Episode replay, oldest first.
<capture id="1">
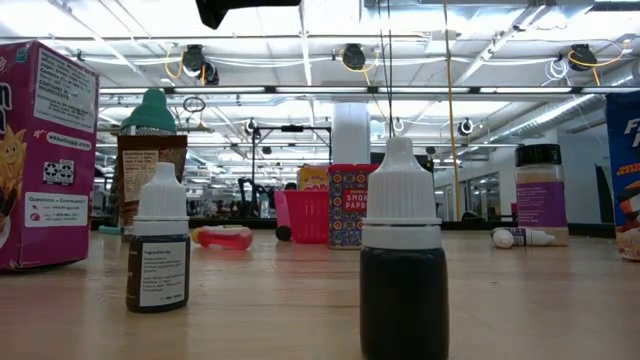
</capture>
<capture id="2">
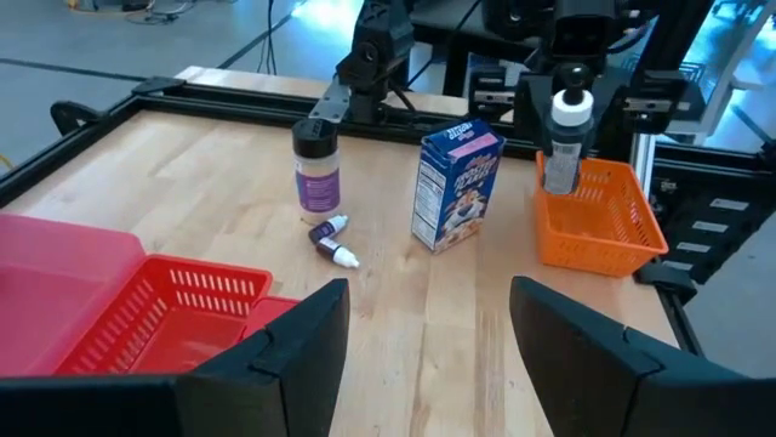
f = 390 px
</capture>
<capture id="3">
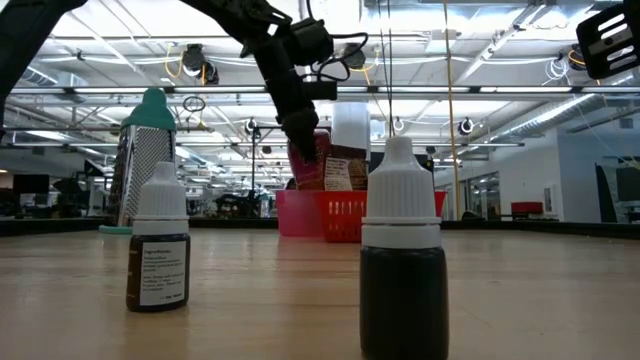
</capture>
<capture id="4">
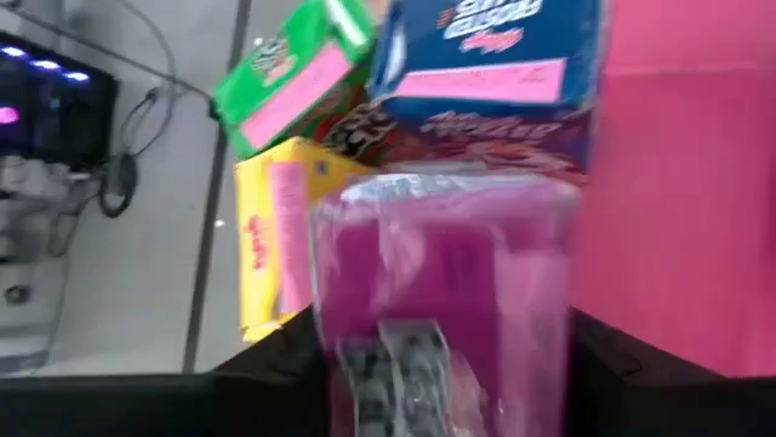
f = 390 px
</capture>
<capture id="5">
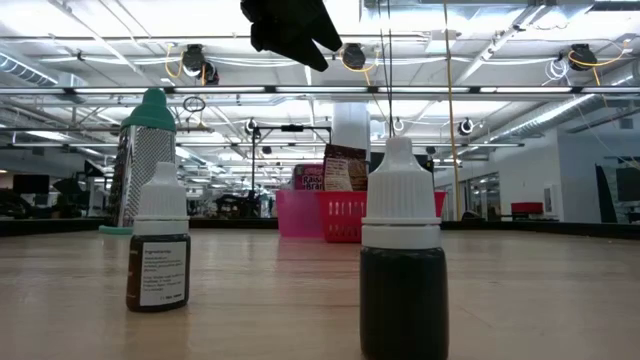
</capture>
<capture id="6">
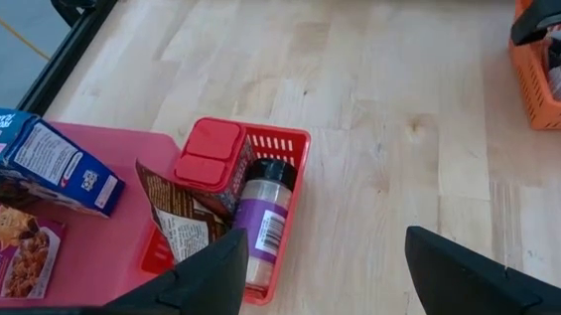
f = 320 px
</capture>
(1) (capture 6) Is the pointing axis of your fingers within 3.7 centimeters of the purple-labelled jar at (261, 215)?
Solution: No
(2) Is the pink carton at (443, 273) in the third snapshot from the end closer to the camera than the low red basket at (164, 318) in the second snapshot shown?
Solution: Yes
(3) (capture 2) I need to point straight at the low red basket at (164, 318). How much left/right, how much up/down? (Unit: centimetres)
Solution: 21.0 centimeters to the left, then 14.1 centimeters down
